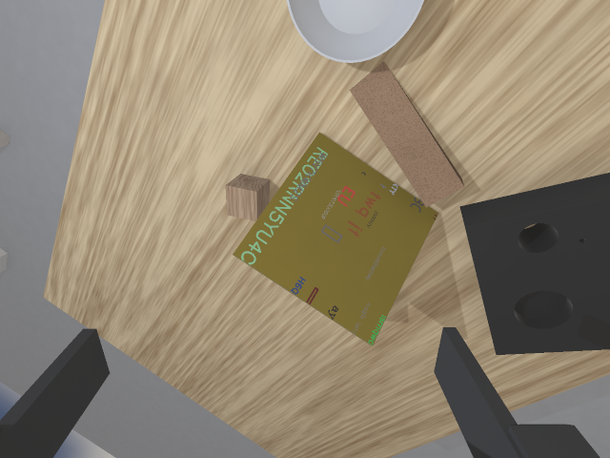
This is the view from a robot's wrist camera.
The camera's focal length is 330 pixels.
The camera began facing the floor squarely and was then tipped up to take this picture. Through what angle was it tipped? 34 deg
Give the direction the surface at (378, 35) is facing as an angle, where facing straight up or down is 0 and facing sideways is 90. 47 deg
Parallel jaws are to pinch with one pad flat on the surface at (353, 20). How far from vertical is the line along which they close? 0 deg
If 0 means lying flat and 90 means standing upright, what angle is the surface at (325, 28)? 45 deg
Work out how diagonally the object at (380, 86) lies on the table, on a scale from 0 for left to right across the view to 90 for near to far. 49 deg
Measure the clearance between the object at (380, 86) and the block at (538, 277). 28 mm
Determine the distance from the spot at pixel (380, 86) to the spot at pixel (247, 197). 189 mm
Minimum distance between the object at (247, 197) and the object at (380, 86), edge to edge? 142 mm
